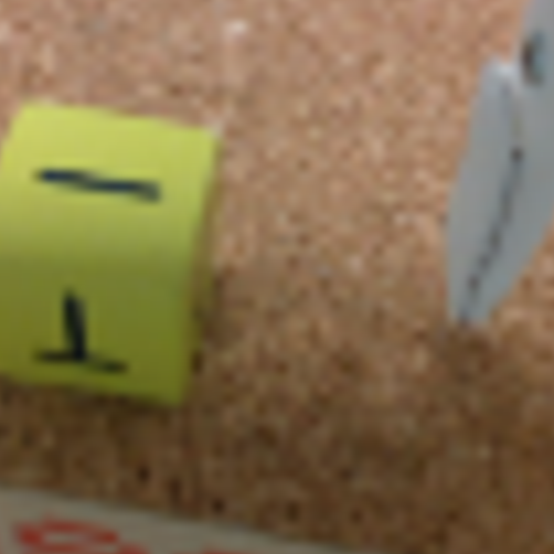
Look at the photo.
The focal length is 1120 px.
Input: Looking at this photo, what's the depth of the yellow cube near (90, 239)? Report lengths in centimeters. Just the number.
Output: 16.1
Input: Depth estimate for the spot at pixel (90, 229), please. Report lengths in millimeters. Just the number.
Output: 162
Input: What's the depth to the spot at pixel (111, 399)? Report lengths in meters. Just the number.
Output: 0.188
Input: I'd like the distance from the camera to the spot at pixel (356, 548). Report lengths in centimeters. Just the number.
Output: 17.6
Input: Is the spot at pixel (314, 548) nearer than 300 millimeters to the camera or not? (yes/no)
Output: yes
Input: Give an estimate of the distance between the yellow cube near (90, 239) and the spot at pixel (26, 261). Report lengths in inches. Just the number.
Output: 0.4
